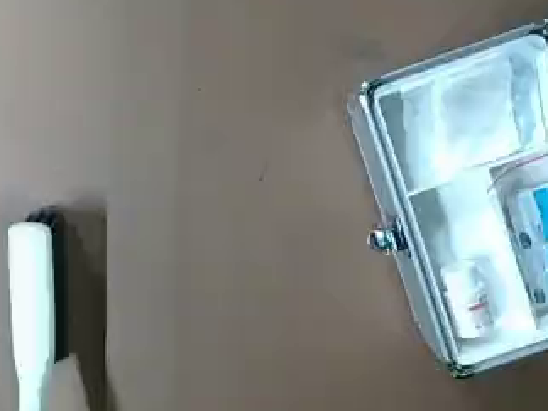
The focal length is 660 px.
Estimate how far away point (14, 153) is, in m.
0.623
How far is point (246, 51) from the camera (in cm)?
61.1
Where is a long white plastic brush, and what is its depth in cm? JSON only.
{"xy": [32, 312], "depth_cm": 60.7}
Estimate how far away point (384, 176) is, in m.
0.518
